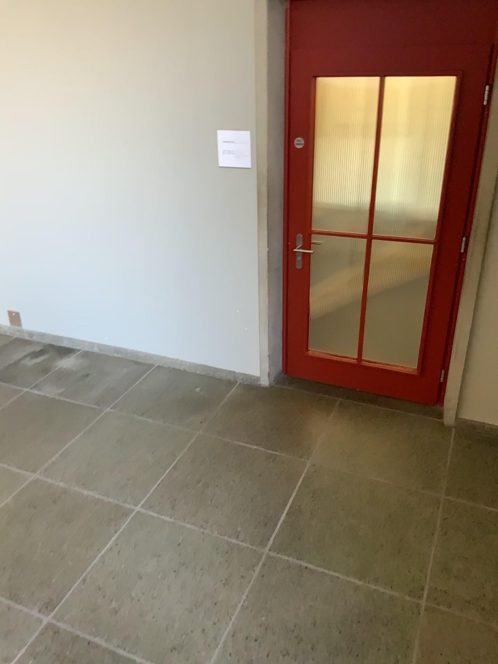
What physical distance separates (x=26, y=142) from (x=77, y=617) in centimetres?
309

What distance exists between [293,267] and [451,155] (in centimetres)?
118

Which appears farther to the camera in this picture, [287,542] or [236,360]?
[236,360]

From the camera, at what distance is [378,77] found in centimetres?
293

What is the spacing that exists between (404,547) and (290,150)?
2.26 m

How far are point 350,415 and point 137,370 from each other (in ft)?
5.26

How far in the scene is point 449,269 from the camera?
10.5 ft

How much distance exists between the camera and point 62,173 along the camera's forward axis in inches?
152

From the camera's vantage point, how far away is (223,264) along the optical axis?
3652mm

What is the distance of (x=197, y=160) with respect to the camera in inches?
134

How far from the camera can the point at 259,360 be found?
3830 millimetres

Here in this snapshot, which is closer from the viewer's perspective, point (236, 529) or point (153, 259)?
point (236, 529)

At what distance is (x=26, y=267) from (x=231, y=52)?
7.92 ft

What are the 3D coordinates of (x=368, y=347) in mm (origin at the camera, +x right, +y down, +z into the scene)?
(806, 153, 3680)

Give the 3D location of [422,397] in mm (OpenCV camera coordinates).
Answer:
(1140, 470, 3582)

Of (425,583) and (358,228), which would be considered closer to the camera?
(425,583)

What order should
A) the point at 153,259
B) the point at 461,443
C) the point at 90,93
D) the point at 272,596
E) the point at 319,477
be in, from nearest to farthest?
1. the point at 272,596
2. the point at 319,477
3. the point at 461,443
4. the point at 90,93
5. the point at 153,259

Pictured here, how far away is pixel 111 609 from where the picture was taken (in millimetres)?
2354

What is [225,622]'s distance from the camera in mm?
2285

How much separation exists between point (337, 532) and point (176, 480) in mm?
922

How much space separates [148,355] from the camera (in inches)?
167

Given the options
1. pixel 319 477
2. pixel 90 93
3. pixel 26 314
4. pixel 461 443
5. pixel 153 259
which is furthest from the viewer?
pixel 26 314

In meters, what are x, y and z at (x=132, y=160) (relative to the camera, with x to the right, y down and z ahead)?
(-0.75, -1.07, 3.58)
